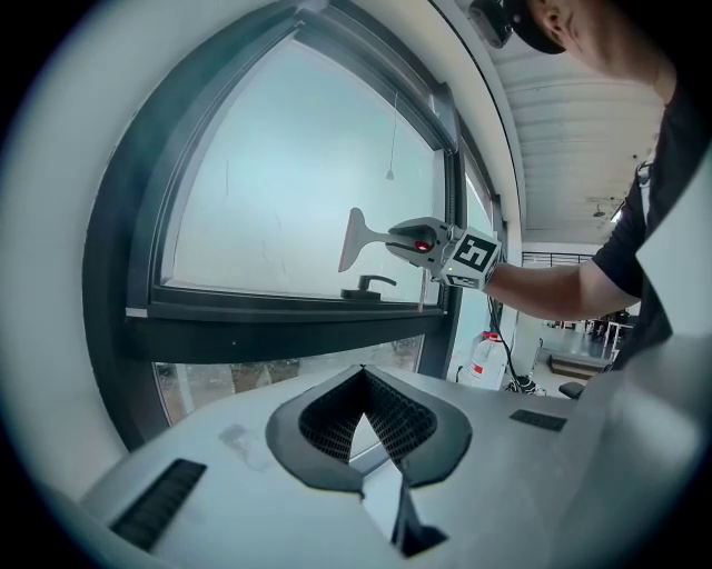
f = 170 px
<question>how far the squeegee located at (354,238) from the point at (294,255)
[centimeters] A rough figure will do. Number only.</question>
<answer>13</answer>
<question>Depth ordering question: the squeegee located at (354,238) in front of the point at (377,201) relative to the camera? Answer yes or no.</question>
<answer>yes</answer>
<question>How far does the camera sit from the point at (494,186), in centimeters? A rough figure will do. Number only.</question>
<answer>167</answer>
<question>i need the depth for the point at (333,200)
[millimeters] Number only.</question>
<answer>370</answer>
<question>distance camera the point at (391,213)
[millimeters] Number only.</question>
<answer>491</answer>
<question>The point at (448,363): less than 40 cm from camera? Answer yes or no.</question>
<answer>no</answer>
